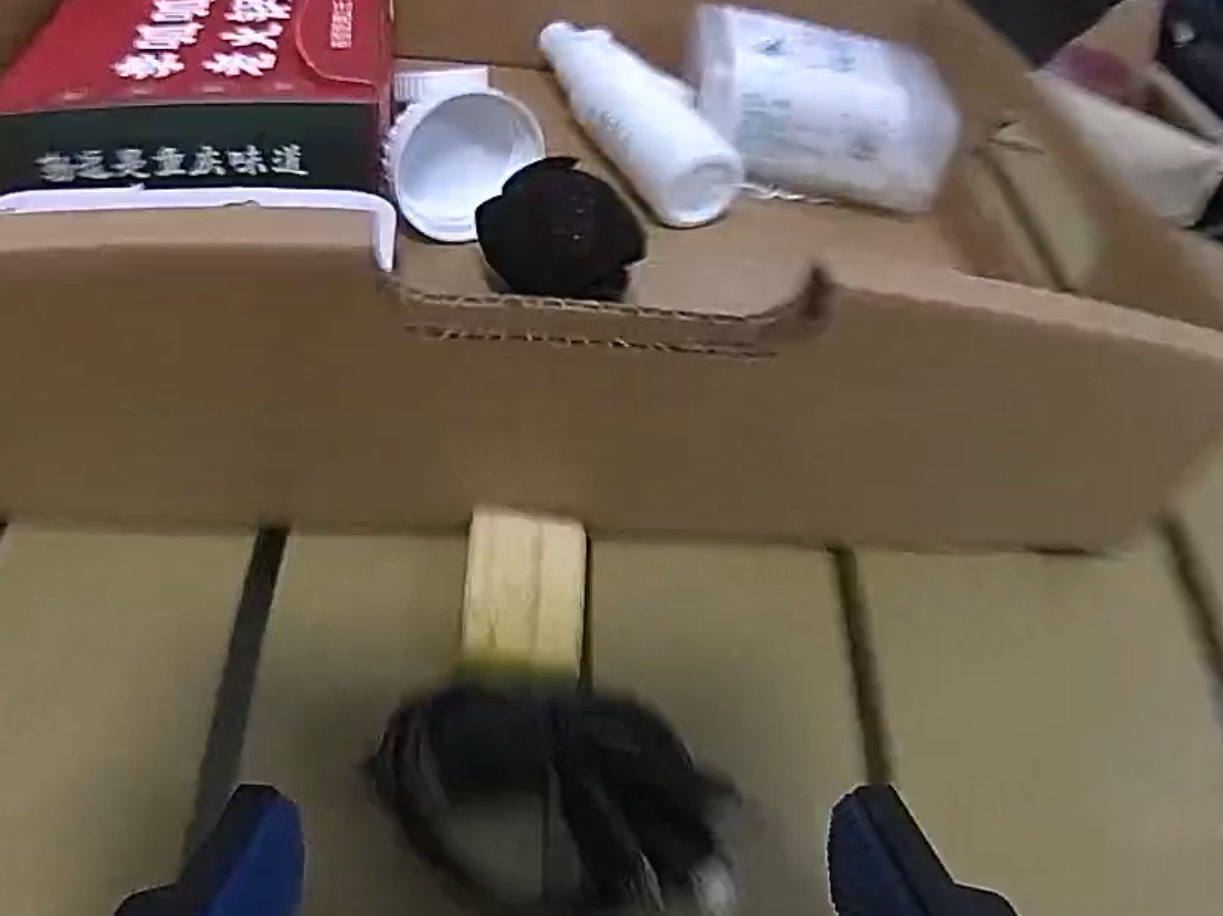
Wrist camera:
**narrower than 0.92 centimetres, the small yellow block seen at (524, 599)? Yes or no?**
No

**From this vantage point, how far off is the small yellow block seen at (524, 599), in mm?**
Around 164 millimetres

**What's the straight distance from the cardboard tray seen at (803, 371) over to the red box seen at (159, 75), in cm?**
Around 18.1 centimetres

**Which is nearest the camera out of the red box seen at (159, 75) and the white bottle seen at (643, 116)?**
The red box

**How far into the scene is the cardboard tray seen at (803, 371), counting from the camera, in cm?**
Around 15.2 centimetres

